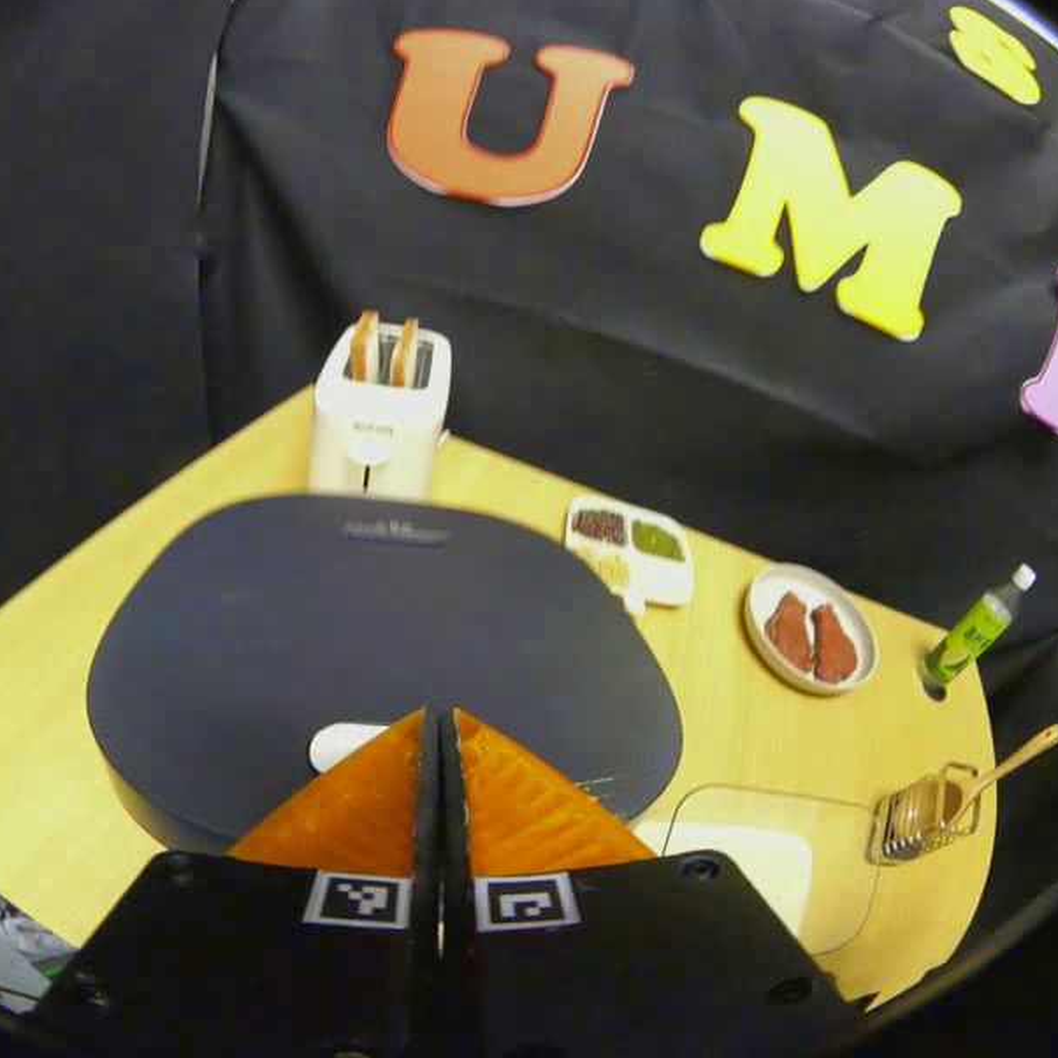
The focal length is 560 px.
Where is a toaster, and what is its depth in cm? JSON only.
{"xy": [382, 406], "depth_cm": 44.2}
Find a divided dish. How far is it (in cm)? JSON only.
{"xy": [626, 550], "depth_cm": 57.0}
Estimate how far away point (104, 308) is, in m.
0.64
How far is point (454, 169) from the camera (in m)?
0.61
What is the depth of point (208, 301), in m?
0.78
